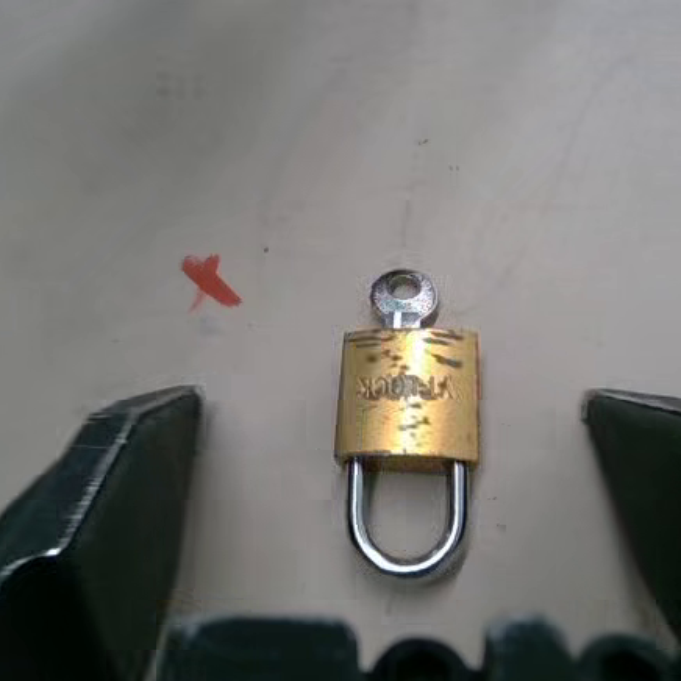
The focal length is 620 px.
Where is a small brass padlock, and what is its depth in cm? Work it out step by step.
Pixel: (410, 375)
Opposite edges: (338, 419), (477, 428)
Size in the image = sqrt((477 - 338)**2 + (428 - 419)**2) = 139 px
Actual size ~ 2.3 cm
Distance = focal length * actual size / size in the image = 620 * 2.3 / 139 = 10.3 cm
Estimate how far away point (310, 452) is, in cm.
10.4
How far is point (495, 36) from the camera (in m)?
0.15
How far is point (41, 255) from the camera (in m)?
0.12
